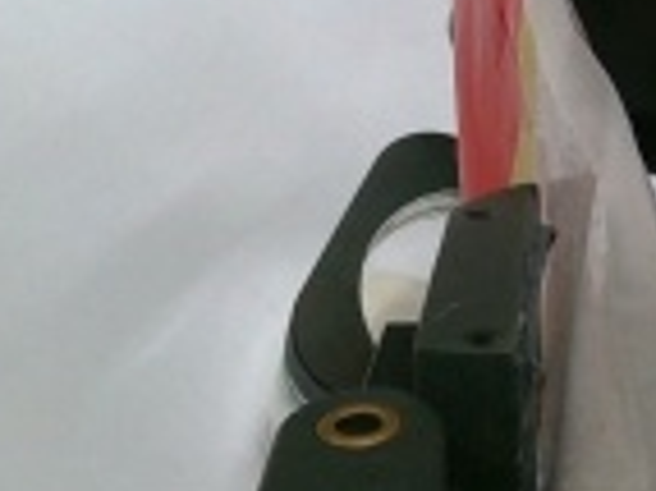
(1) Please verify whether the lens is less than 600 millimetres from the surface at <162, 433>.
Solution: yes
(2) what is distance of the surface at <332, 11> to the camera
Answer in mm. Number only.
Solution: 357
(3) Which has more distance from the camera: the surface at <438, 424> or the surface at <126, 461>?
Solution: surface at <126, 461>
